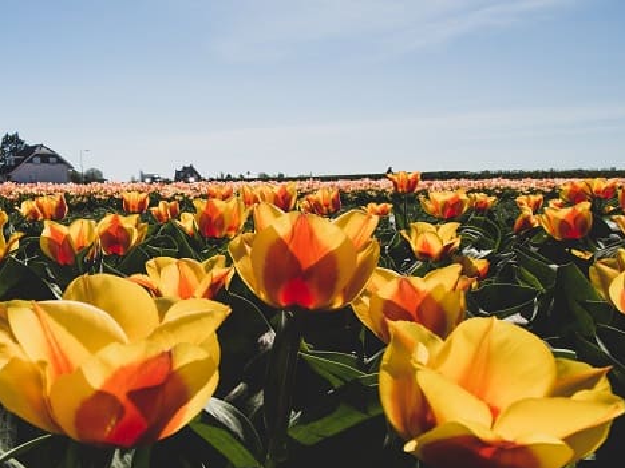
- farther object (the tulip leaf at 233,453 | the orange tulip at 105,360): the tulip leaf
- the green stem at 280,388 depth estimate: 47.9 cm
- the tulip at 491,403 z distance from camera: 38.3 cm
- straight-line distance the orange tulip at 105,360 to the tulip leaf at 233,453: 12.1 cm
